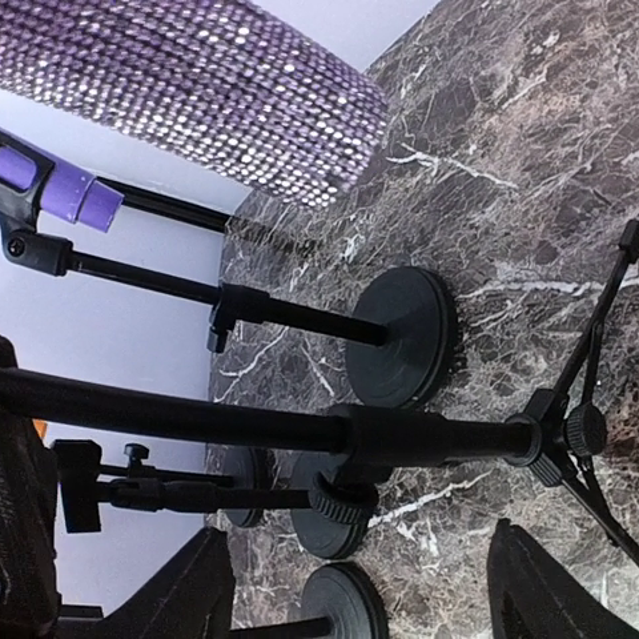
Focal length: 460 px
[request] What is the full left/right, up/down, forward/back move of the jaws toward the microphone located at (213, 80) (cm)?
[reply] left by 2.7, up by 9.5 and forward by 2.1
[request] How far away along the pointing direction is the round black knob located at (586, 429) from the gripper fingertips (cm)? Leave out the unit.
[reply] 6.7
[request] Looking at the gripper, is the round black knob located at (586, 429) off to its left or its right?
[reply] right
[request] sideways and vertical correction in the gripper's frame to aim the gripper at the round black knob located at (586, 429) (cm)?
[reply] right by 9.0 and down by 2.2
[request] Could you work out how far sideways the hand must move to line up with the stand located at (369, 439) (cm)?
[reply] right by 0.2
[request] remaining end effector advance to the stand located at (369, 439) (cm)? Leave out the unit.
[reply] 3.4
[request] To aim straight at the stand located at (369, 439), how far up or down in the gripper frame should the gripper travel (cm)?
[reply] up by 0.5
